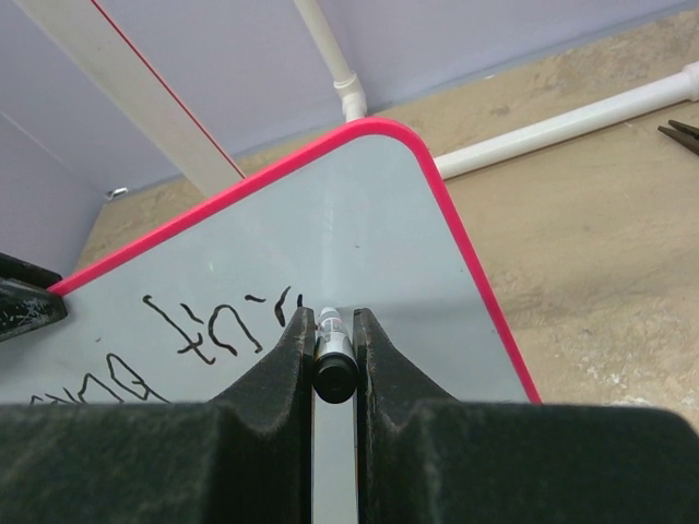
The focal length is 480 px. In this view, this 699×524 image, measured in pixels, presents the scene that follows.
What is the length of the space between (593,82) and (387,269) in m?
0.435

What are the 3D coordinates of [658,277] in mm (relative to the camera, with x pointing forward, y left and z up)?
(377, -244, -13)

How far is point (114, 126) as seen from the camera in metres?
0.752

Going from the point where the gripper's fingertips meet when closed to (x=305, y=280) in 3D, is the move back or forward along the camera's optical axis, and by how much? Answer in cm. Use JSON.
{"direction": "forward", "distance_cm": 7.0}

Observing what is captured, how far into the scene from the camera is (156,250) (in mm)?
211

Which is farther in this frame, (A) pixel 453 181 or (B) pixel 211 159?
(A) pixel 453 181

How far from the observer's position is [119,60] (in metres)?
0.200

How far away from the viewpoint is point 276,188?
0.648 ft

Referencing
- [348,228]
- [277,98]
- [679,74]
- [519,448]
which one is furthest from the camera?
[277,98]

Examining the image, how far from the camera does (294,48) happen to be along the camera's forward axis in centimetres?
62.0

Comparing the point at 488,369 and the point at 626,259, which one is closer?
the point at 488,369

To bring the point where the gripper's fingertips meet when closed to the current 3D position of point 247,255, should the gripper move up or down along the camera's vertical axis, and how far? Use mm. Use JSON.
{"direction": "up", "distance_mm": 31}

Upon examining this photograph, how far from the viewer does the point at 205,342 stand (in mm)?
237

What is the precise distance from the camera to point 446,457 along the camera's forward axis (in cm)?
3.7

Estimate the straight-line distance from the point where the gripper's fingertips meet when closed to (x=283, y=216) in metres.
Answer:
0.077

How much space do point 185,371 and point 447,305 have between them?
140 millimetres

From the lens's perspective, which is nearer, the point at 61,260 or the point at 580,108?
the point at 580,108

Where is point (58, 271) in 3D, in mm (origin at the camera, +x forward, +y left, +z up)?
(782, 490, -16)

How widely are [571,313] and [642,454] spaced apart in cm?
39.4

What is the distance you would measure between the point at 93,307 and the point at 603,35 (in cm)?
60.0

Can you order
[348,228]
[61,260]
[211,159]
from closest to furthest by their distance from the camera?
[348,228] → [211,159] → [61,260]

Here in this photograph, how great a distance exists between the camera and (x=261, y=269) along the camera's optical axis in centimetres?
21.6

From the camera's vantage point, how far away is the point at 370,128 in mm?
185

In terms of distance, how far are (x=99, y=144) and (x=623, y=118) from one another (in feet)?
2.497

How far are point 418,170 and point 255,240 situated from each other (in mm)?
77

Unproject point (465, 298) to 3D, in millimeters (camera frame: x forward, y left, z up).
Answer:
(221, -54, -17)

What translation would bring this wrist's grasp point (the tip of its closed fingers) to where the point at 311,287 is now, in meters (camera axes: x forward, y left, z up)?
(0.072, 0.013, 0.016)
